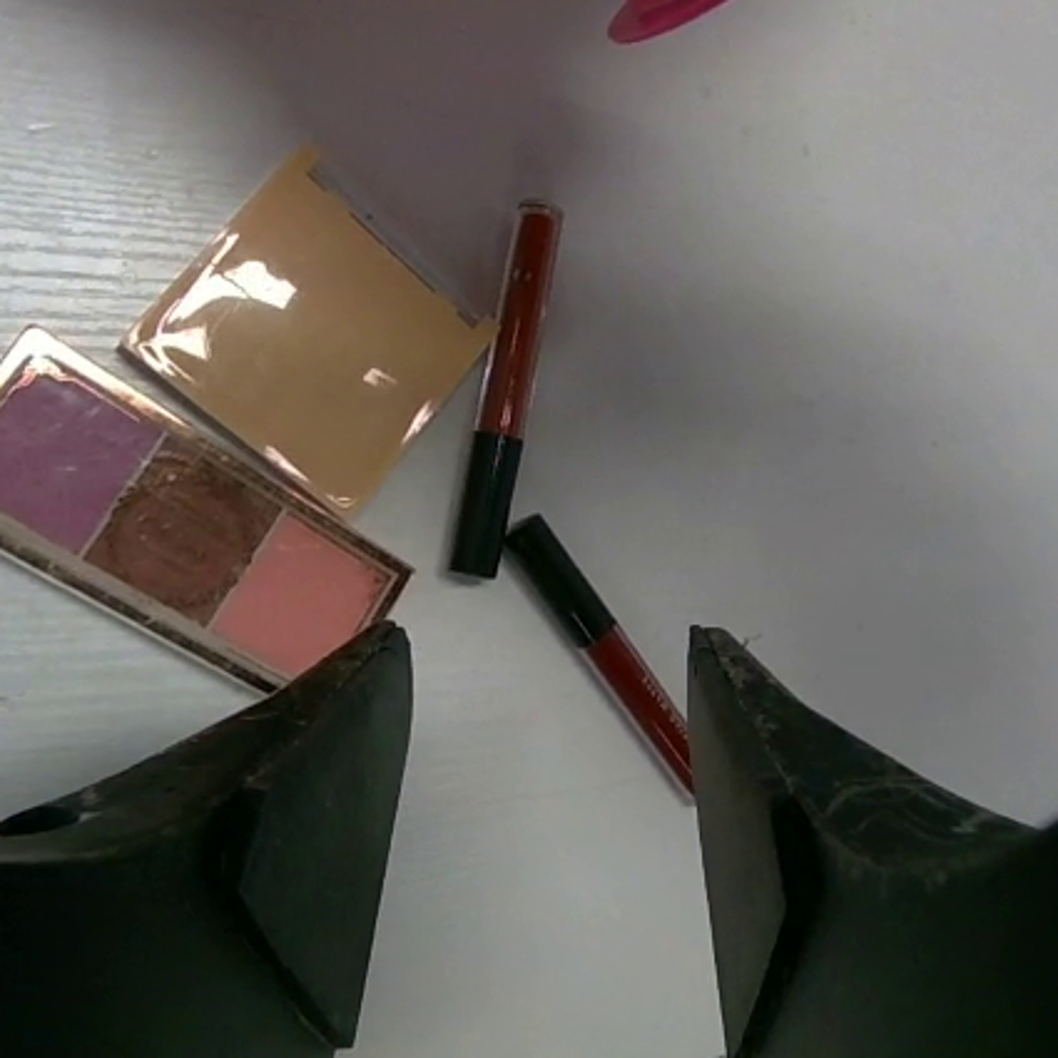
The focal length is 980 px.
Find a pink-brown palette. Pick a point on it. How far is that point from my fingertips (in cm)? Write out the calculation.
Where the fingertips would meet: pixel (546, 647), depth ≈ 14.9 cm
Pink-brown palette: pixel (60, 466), depth ≈ 21.8 cm
Ahead = object depth - fingertip depth = 21.8 - 14.9 = 6.9 cm
Right of the fingertips ≈ -11.2 cm
Down from the fingertips ≈ -3.3 cm
Total distance = sqrt(ahead^2 + right^2 + down^2) = sqrt(6.9^2 + (-11.2)^2 + (-3.3)^2) = 13.6 cm
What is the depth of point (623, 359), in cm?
28.9
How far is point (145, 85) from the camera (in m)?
0.229
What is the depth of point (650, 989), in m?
0.296
